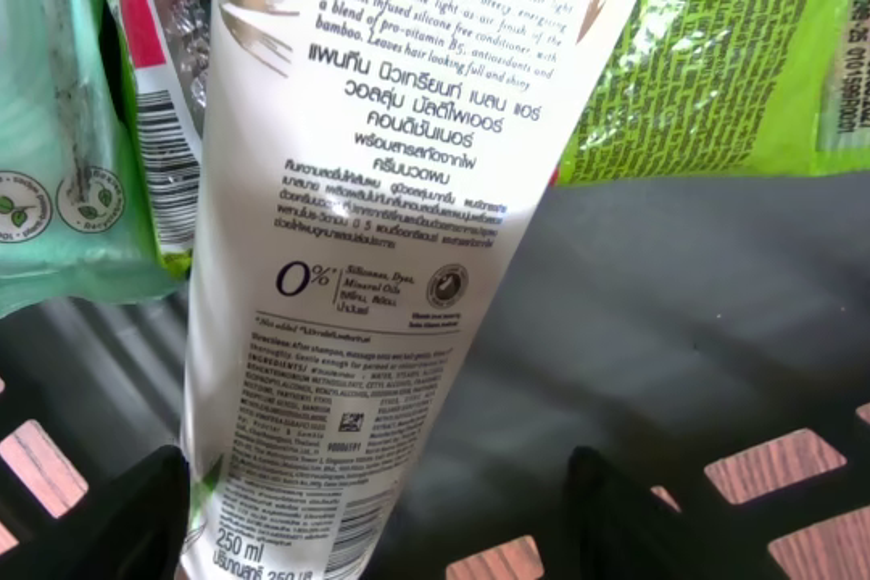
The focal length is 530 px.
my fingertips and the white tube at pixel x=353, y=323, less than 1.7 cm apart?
No
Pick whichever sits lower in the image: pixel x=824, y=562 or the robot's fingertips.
Pixel x=824, y=562
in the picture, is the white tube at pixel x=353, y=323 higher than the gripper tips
Yes
